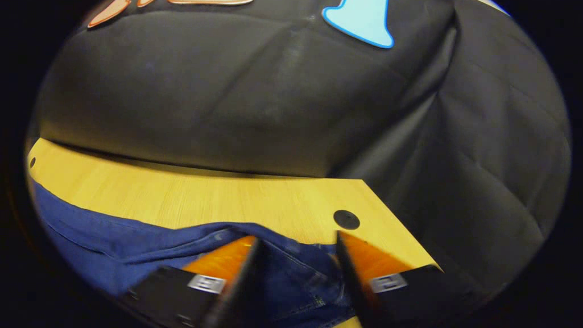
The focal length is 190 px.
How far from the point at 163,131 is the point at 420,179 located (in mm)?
769

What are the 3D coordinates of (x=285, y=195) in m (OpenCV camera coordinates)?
(-0.013, 0.079, 0.399)

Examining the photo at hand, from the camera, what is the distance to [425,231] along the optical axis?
0.484 metres

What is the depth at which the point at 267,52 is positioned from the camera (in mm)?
254

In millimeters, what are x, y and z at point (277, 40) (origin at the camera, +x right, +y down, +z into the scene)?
(-27, -239, 243)

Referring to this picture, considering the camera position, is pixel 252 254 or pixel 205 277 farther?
pixel 252 254

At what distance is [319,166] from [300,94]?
0.749ft

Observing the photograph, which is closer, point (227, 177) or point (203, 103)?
point (203, 103)

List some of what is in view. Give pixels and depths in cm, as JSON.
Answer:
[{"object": "black cloth wall", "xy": [255, 94], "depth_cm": 30.0}]

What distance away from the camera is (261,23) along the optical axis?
0.213 meters

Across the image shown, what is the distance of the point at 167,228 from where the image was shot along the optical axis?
0.678 ft

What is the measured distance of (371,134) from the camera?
0.465 meters

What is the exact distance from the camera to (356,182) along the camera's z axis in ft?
1.691

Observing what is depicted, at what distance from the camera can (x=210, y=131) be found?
0.317 metres

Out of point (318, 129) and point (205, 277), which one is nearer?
point (205, 277)

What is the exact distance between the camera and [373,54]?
0.295 metres

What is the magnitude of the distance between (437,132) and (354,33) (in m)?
0.476

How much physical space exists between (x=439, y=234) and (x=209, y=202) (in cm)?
69.8
